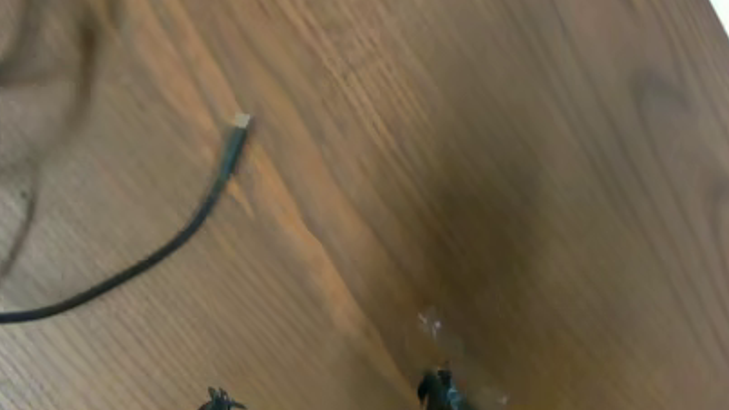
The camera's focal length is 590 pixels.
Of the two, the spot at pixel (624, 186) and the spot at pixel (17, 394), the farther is the spot at pixel (624, 186).
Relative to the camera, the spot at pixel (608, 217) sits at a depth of 14.9 inches.
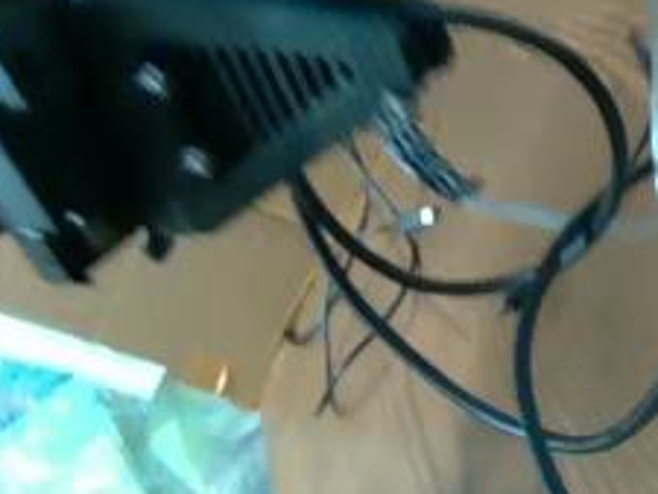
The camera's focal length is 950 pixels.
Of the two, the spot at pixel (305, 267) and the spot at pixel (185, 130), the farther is the spot at pixel (305, 267).
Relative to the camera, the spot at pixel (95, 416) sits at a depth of 42.6 inches.
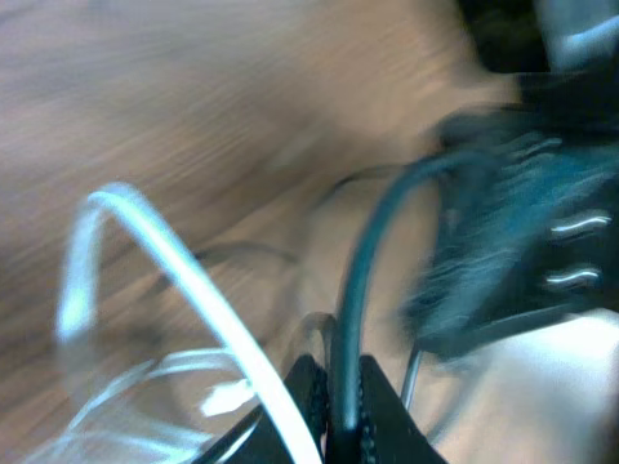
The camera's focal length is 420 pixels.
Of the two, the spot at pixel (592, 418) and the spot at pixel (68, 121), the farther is the spot at pixel (592, 418).
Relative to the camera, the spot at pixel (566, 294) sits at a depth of 5.0 inches.
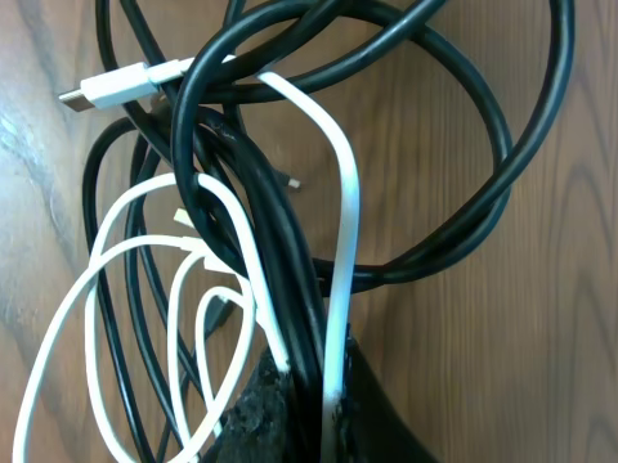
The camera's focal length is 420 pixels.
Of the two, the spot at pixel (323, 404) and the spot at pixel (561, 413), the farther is the spot at pixel (561, 413).
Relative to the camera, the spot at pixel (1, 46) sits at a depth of 8.9 inches.
